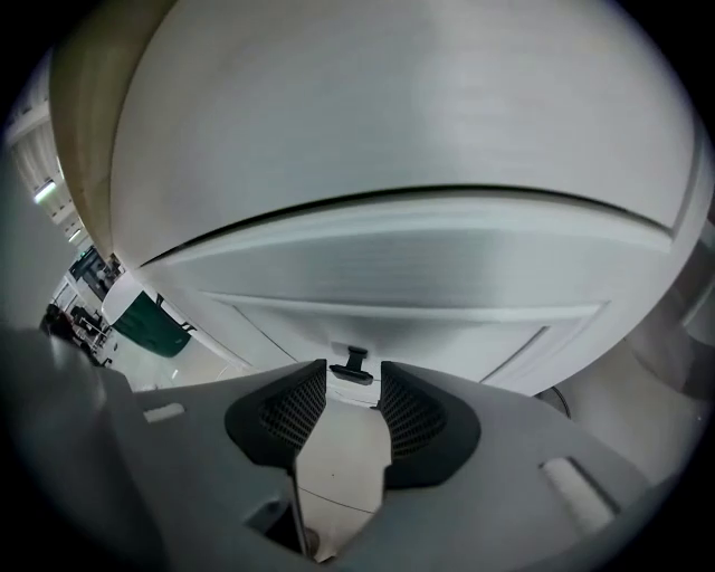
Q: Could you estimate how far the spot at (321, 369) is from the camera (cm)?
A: 9.8 cm
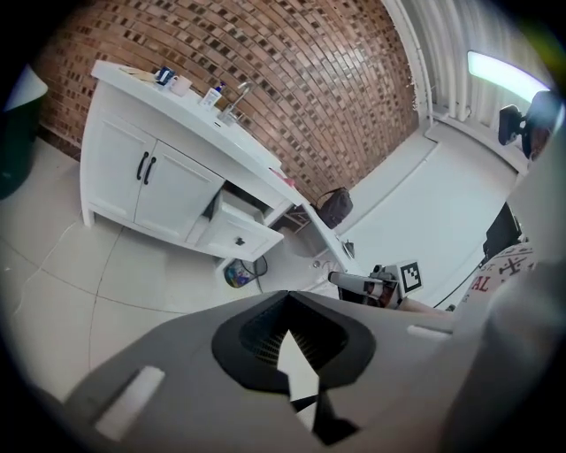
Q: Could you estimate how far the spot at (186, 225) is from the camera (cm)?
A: 57.6 cm
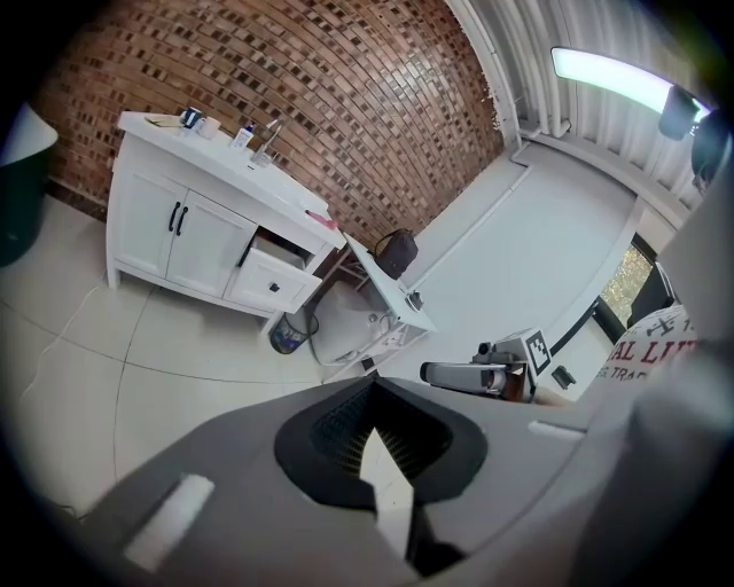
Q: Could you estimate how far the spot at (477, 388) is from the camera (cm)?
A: 16.7 cm
